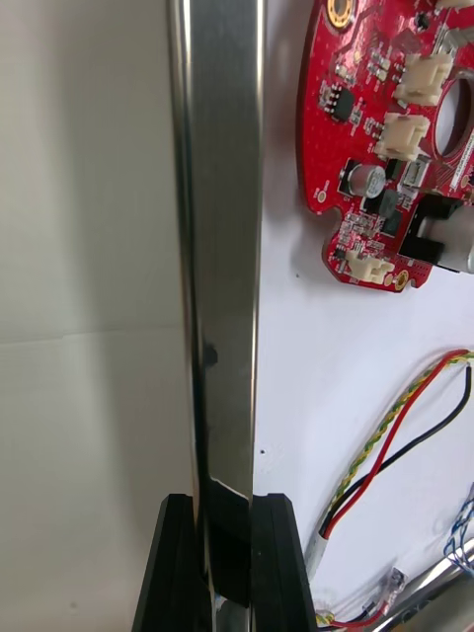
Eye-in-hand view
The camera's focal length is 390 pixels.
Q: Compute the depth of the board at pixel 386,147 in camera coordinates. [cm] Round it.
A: 12 cm.
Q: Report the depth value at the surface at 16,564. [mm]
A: 157 mm.
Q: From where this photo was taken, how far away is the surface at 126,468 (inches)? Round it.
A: 6 in.
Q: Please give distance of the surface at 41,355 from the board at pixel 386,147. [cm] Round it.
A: 13 cm.
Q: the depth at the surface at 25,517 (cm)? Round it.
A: 15 cm.
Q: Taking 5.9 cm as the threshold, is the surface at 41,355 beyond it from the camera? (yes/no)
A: Yes.
